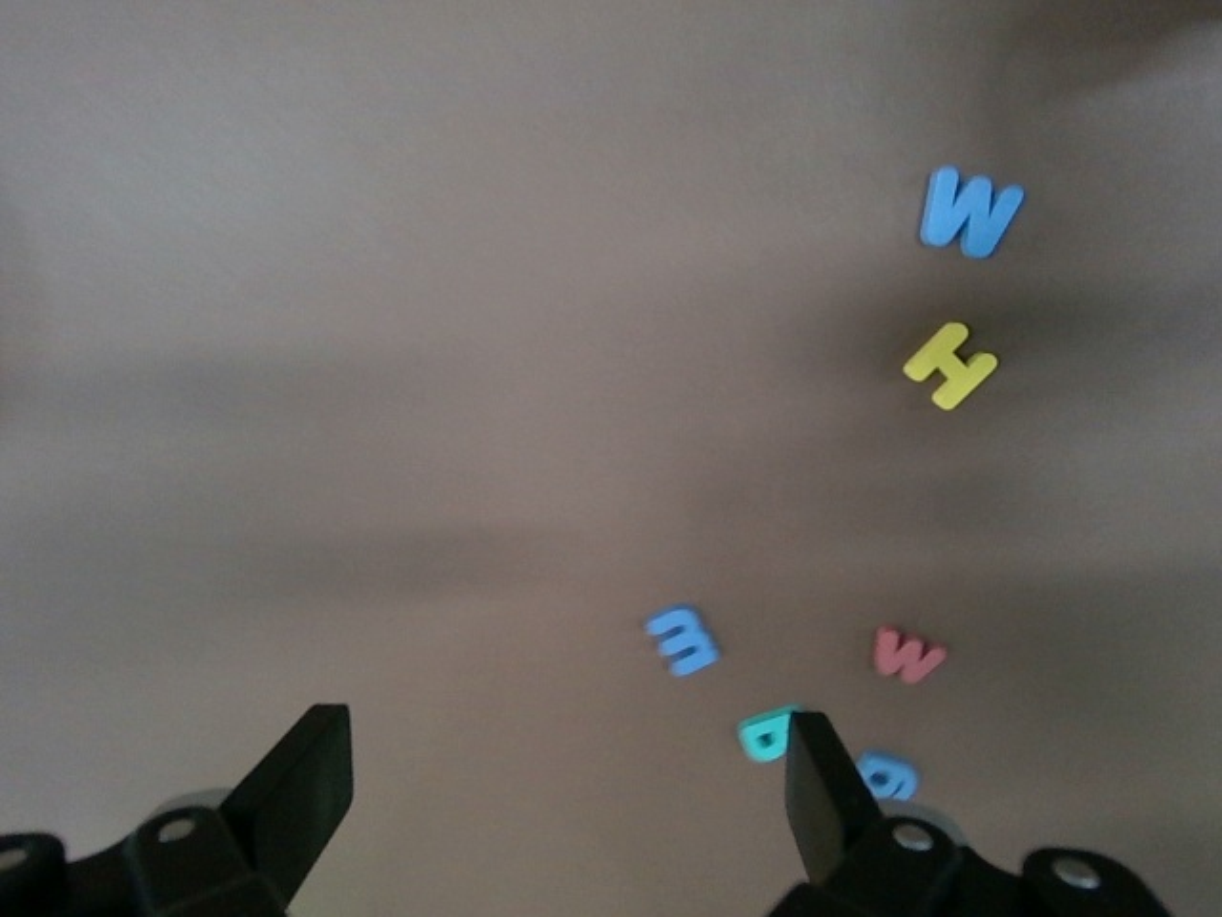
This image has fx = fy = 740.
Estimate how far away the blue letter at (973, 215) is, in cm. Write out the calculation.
True size ≈ 3.7 cm
Opposite edges: (927, 202), (1007, 225)
Size in the image = √((1007 − 927)² + (225 − 202)²) = 83 px
Depth = focal length × true size / size in the image = 740 × 3.7 / 83 = 33.0 cm
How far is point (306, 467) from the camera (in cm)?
36.4
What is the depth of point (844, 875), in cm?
9.8
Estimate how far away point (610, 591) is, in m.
0.382
